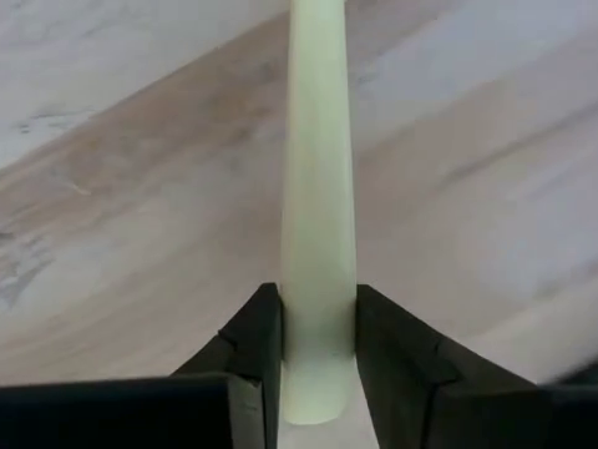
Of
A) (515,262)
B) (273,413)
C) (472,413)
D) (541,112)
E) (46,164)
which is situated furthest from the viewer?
(515,262)

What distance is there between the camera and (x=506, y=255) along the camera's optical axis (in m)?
0.154

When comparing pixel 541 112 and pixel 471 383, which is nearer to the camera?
pixel 471 383

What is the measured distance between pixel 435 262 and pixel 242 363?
10.4cm

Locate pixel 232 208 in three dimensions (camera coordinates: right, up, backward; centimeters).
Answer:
(-2.1, 0.5, -12.7)

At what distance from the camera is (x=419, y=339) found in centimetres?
7.4

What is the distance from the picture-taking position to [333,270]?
8.9 cm

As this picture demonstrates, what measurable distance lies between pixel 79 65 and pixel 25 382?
4.29 inches

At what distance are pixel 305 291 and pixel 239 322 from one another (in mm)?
17

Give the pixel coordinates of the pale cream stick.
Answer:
[318,212]

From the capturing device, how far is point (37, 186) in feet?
0.373

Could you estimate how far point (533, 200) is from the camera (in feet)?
0.483

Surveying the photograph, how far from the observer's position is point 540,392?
40mm

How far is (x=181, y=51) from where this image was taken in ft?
0.356

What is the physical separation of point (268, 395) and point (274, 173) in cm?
7.2

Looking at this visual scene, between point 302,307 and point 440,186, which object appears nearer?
point 302,307

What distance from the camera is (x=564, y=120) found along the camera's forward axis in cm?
13.8

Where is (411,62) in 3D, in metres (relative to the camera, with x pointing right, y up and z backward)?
(0.033, 0.048, -0.122)
